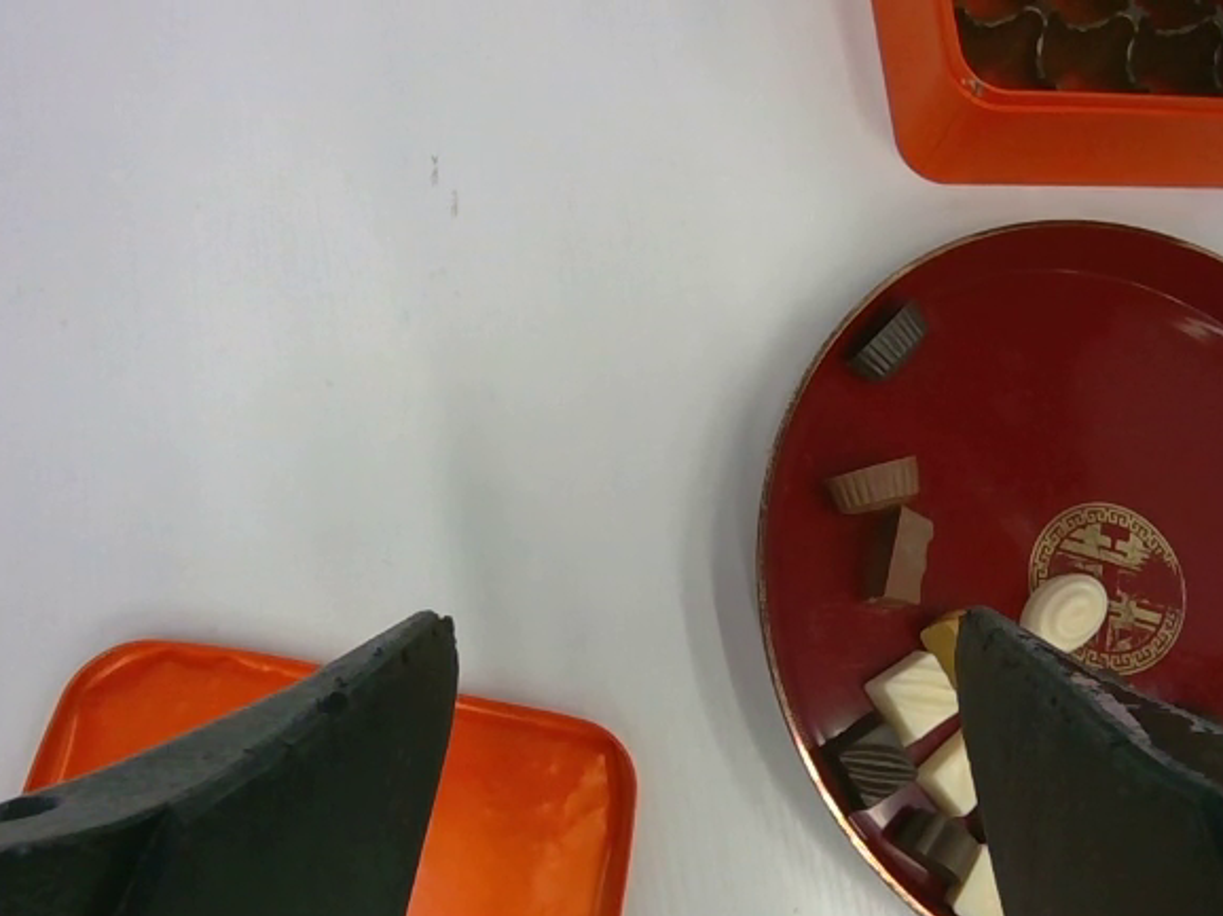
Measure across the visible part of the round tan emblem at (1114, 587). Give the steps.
True size ~ 7.0 cm
Edge pixels: (1063, 512), (1161, 657)
Size in pixels = sqrt((1161 - 1063)**2 + (657 - 512)**2) = 175 px
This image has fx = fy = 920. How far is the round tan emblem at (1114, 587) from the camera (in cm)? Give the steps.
Depth = focal length * true size / size in pixels = 920 * 7.0 / 175 = 36.8 cm
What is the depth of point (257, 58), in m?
0.356
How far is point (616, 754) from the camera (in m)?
0.316
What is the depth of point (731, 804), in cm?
32.5
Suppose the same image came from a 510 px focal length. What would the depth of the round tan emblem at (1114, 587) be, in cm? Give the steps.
Depth = focal length * true size / size in pixels = 510 * 7.0 / 175 = 20.4 cm
